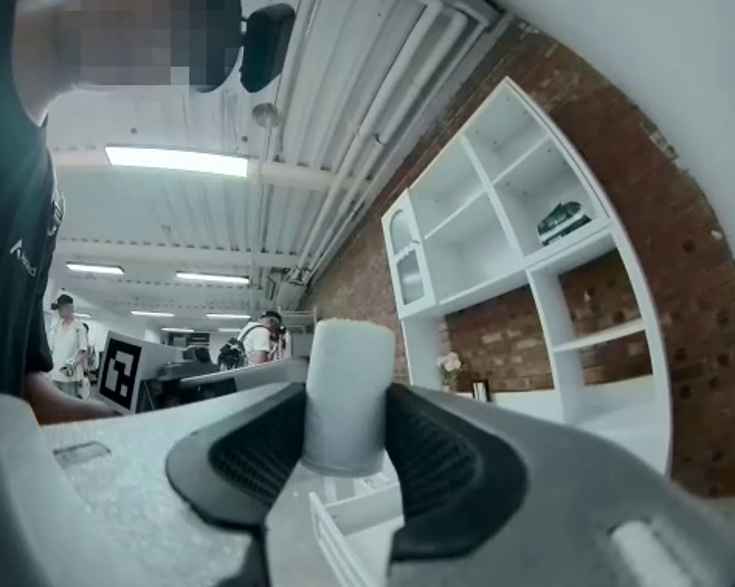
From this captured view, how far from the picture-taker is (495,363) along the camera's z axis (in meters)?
1.11

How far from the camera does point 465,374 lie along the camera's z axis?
124.4cm

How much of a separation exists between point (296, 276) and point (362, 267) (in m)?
1.87

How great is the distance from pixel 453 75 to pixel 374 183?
1.11 m

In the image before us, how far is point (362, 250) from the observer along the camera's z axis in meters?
2.60

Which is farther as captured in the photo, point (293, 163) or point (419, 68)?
point (293, 163)

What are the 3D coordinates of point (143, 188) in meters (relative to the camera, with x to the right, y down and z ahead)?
(-2.577, -1.154, 1.859)

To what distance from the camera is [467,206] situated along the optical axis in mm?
895

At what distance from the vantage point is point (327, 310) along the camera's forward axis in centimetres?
368.2

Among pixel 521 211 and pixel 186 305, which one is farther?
pixel 186 305

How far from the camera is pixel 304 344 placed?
328.9 centimetres

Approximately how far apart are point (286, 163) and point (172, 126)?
1.13 m

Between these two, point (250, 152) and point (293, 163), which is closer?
point (250, 152)

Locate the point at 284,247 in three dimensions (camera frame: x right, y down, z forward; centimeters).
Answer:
(-137.4, -75.8, 368.9)

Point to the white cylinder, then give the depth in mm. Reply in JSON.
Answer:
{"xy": [349, 389], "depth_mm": 102}

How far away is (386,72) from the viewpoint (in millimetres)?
1324

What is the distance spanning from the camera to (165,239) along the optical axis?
2.84 metres

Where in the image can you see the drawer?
(335, 538)

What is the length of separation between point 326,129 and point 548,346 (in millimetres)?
2184
